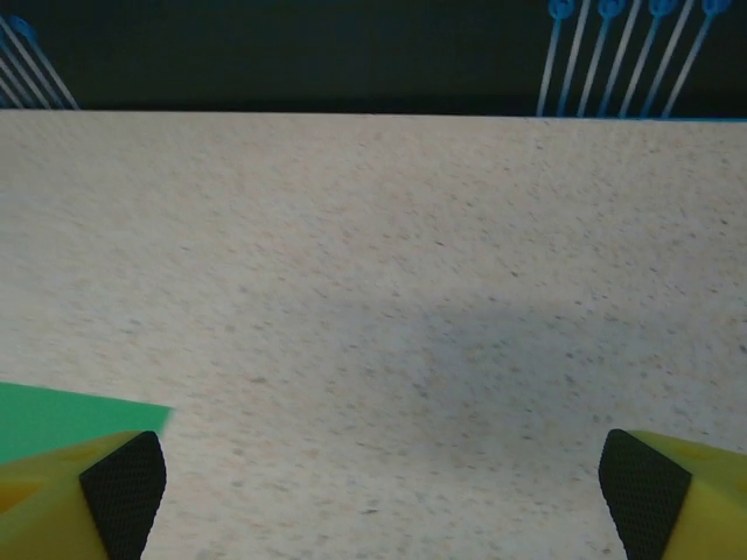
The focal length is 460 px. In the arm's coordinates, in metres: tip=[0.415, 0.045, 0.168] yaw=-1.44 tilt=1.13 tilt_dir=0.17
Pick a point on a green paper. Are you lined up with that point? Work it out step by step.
Green paper: at (42, 420)
Going straight down, the gripper lands: below the picture
Error right in the picture ≈ -0.226 m
Error up in the picture ≈ 0.078 m
Picture right, in the arm's axes = (cos(yaw), sin(yaw)) = (cos(-1.44), sin(-1.44)) = (0.130, -0.991)
Picture up, in the arm's axes = (-sin(yaw), cos(yaw)) = (0.991, 0.130)
Move = error right × picture right + error up × picture up = -0.226 × (0.130, -0.991) + 0.078 × (0.991, 0.130) = (0.048, 0.234) m
New position = tip + move = (0.415, 0.045) + (0.048, 0.234) = (0.463, 0.279) m
Distance to move = √(0.048² + 0.234²) = 0.239 m
Lined up (within 0.02 m)? 0.239 ≥ 0.02, so no
